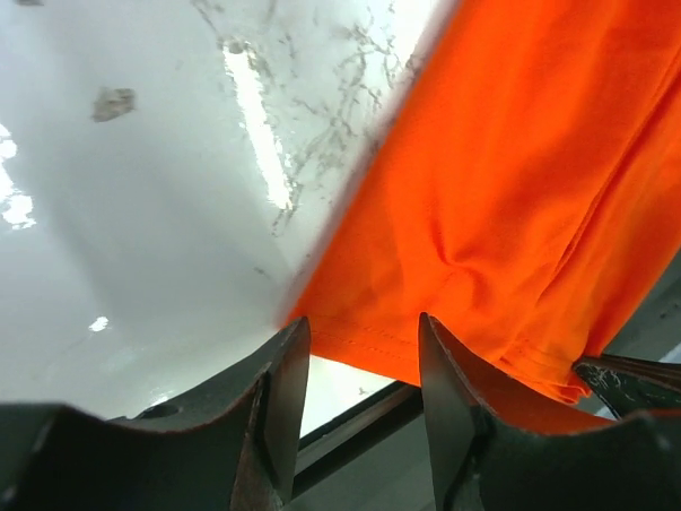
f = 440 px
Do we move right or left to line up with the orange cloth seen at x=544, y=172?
Right
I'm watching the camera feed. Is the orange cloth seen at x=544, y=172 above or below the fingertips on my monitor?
Above
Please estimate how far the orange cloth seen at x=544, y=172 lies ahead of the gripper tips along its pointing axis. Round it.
~0.07 meters
